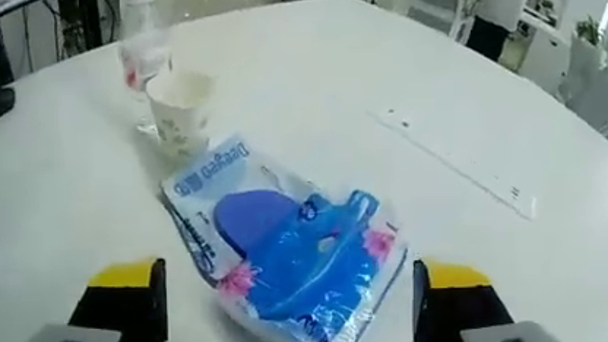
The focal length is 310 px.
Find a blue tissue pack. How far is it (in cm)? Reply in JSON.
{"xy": [301, 260], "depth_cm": 21.6}
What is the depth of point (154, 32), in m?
0.290
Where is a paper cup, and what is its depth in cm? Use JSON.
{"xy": [177, 92], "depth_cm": 29.0}
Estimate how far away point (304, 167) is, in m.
0.347
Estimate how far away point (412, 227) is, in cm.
29.6
